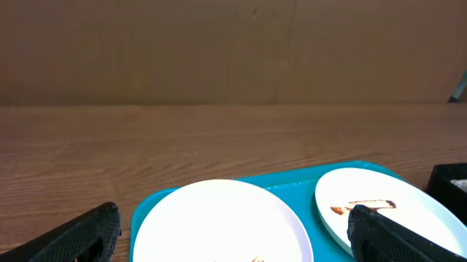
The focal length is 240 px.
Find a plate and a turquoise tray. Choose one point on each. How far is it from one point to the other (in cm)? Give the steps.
Plate: pixel (221, 221), depth: about 29.4 cm
Turquoise tray: pixel (290, 184), depth: about 37.1 cm
Offset across the image: about 10.8 cm
Depth offset = 37.1 - 29.4 = 7.7 cm
Distance = sqrt(offset across the image^2 + depth offset^2) = sqrt(10.8^2 + 7.7^2) = 13.3 cm
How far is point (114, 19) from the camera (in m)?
0.48
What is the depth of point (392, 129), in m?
0.59
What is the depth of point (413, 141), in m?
0.55
